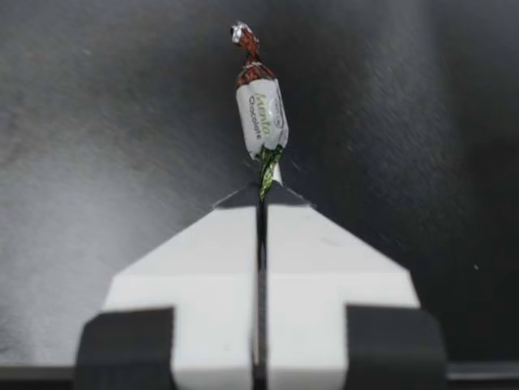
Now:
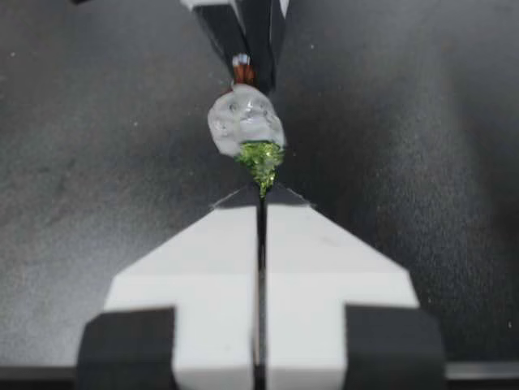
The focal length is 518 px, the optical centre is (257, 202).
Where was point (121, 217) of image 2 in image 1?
[80, 158]
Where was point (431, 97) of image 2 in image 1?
[408, 22]
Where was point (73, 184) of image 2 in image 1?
[24, 121]
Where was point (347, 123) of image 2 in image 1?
[318, 52]
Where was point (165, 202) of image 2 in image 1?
[126, 142]
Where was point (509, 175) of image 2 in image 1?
[484, 111]
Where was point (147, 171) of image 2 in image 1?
[104, 106]
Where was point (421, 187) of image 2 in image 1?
[393, 124]
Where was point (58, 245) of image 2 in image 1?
[15, 189]
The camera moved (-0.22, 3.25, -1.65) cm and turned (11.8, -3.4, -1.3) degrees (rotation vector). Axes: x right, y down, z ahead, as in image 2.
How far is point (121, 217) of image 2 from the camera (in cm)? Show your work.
Match in image 1: (80, 158)
Lens distortion: small
Corrected for the turn = (80, 158) rotated by (-11.8, 3.4, 1.3) degrees = (113, 261)
Parallax in y = 261 - 217 = 44 px
Pixels from centre = 261 - 202 = 59 px
Depth = (focal length * move down - pixels from centre * move ahead) / parallax = (518 * 3.25 - 59 * (-1.65)) / 44 = (1683.5 - (-97.35)) / 44 = 1780.85 / 44 = 40.5 cm
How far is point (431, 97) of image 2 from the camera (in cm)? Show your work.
Match in image 1: (408, 22)
Lens distortion: small
Corrected for the turn = (408, 22) rotated by (-11.8, 3.4, 1.3) degrees = (437, 137)
Parallax in y = 137 - 97 = 40 px
Pixels from centre = 137 - 202 = -65 px
Depth = (focal length * move down - pixels from centre * move ahead) / parallax = (518 * 3.25 - (-65) * (-1.65)) / 40 = (1683.5 - 107.25) / 40 = 1576.25 / 40 = 39.4 cm
